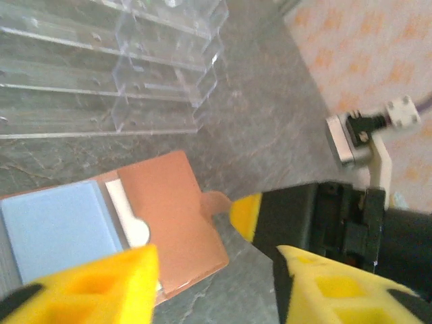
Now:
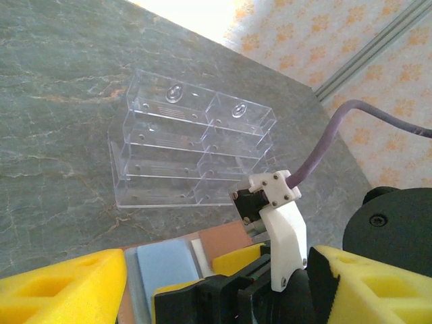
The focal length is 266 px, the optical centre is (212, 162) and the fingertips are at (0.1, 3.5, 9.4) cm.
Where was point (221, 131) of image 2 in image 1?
[146, 23]
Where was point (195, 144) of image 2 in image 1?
[104, 38]
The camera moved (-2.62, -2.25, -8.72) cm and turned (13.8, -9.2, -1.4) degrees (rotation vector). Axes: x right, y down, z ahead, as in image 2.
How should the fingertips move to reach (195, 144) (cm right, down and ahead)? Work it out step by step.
Match in image 1: (104, 38)
Lens distortion: small
Corrected for the turn = (104, 38) rotated by (-13.8, 9.2, 1.4) degrees = (159, 112)
Parallax in x = 159 - 195 = -36 px
Pixels from centre = 159 - 212 = -53 px
Depth = (focal length * move right - pixels from centre * move ahead) / parallax = (266 * (-2.62) - (-53) * (-8.72)) / (-36) = (-696.92 - 462.16) / (-36) = -1159.08 / (-36) = 32.2 cm
Right of the camera = (x - centre x) * depth / focal length = (195 - 212) * 32.2 / 266 = -2.1 cm
Down from the camera = (y - centre y) * depth / focal length = (144 - 162) * 32.2 / 266 = -2.2 cm
Offset = (right, down, depth) - fingertips = (-2.1, -2.2, 32.2) - (0.1, 3.5, 9.4) = (-2.2, -5.7, 22.8) cm
If I closed now, would that point be between the fingertips? no
